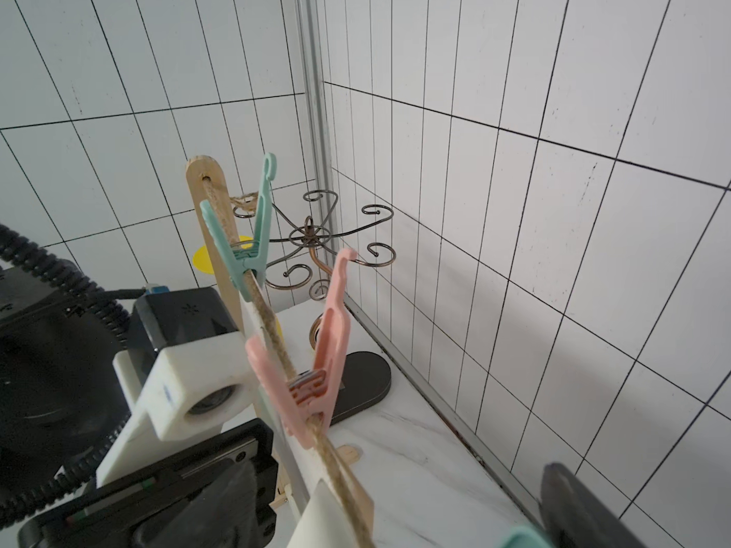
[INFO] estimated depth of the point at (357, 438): 0.592 metres
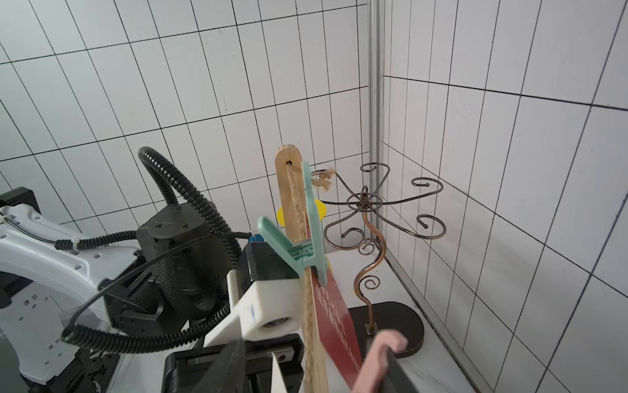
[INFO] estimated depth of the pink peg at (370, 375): 0.082 metres
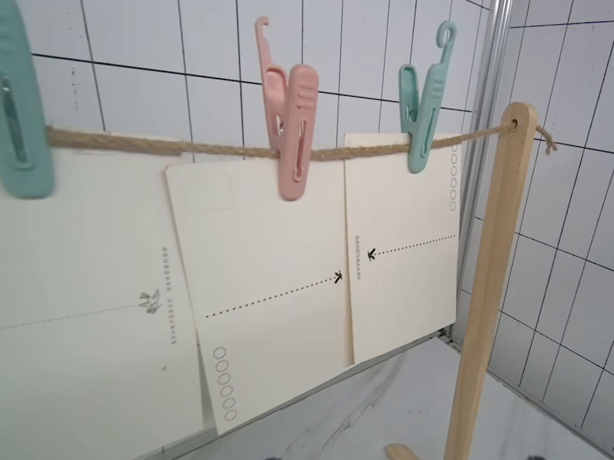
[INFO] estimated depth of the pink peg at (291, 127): 0.183 metres
